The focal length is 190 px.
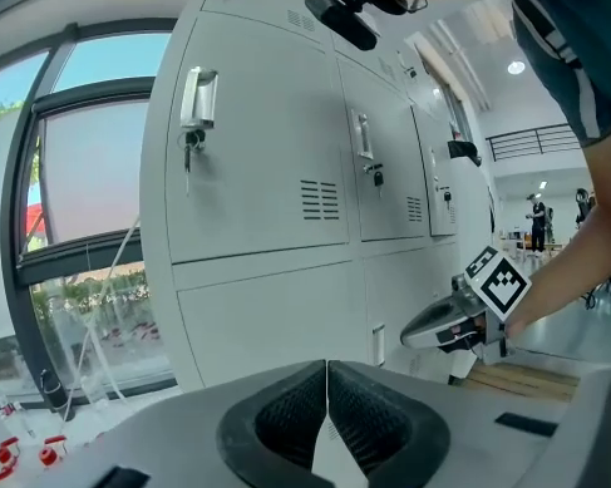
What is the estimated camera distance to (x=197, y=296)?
202mm

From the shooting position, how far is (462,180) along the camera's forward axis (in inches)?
26.23

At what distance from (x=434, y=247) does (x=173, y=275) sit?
0.641m

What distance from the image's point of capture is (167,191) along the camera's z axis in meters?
0.192

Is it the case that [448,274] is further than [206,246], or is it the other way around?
[448,274]

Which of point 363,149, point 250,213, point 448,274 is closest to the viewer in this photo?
point 250,213

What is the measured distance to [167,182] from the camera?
192 millimetres

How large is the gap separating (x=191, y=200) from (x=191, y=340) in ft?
0.535

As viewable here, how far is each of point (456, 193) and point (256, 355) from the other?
36.13 inches

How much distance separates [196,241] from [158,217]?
5.0 centimetres

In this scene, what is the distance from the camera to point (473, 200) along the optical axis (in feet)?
2.314

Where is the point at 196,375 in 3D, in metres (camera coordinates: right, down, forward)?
(-0.140, 0.157, 0.186)

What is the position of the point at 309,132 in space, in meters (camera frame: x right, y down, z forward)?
(0.003, -0.184, 0.295)

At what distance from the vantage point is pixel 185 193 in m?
0.202

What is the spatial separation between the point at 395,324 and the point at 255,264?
355mm

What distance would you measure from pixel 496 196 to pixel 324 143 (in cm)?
625.0

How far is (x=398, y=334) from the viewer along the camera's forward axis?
398mm

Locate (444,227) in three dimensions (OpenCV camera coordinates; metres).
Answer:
(0.487, -0.070, 0.571)

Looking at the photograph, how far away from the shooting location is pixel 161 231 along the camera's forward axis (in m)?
0.187

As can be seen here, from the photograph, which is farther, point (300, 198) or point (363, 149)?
point (363, 149)

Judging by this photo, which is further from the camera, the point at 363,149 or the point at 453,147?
the point at 453,147

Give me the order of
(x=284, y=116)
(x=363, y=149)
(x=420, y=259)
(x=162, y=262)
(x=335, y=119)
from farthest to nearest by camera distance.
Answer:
1. (x=420, y=259)
2. (x=363, y=149)
3. (x=335, y=119)
4. (x=284, y=116)
5. (x=162, y=262)

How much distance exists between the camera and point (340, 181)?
1.065ft
